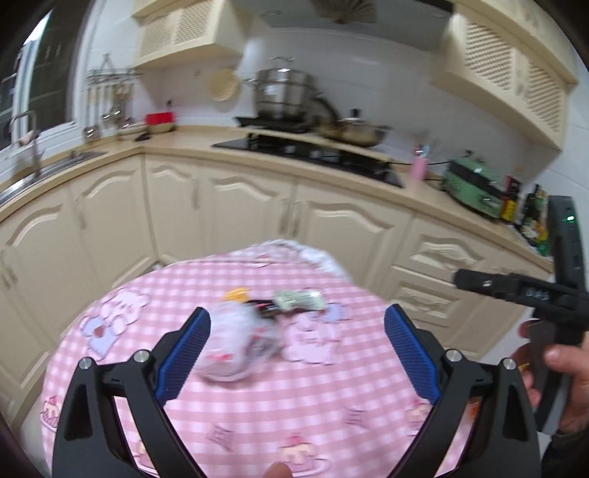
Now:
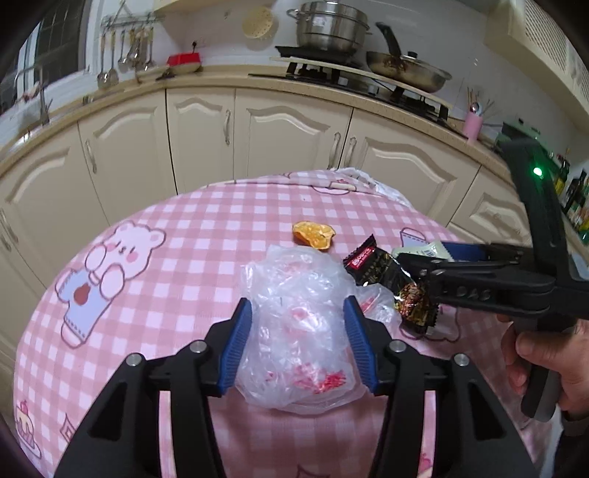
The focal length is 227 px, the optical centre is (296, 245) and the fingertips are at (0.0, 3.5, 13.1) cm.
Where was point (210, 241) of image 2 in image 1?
[176, 303]
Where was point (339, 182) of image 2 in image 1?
[262, 257]
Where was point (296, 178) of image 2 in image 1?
[231, 257]
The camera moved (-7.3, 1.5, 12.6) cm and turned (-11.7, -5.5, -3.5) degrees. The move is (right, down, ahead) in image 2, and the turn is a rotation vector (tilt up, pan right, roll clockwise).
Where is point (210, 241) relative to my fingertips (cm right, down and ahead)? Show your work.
In image 1: (176, 303)
Lens distortion: too large to triangulate
Estimated depth ≈ 18.5 cm
Right of the camera ≈ -7.4 cm
Down from the camera ≈ -0.4 cm
Offset = (right, down, depth) - fingertips = (-7.4, -0.4, 18.5) - (0.0, 3.5, 13.1) = (-7.4, -3.9, 5.4) cm
Would closing now pinch that exact spot? no
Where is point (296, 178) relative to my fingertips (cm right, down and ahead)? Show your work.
In image 1: (231, 257)
Lens distortion: small
Without the rotation = (231, 257) rotated by (11.7, 5.5, 3.5) degrees = (254, 207)
Disparity in x = 254 - 296 = -42 px
Pixels from centre = 254 - 296 = -42 px
Depth = (focal length × move right - pixels from centre × move ahead) / disparity = (227 × (-7.3) - (-42) × 12.6) / (-42) = (-1657.1 - (-529.2)) / (-42) = -1127.9 / (-42) = 26.9 cm
Right of the camera ≈ 0.0 cm
Down from the camera ≈ -8.3 cm
Offset = (right, down, depth) - fingertips = (0.0, -8.3, 26.9) - (0.0, 3.5, 13.1) = (0.0, -11.8, 13.8) cm
Would closing now pinch that exact spot? no
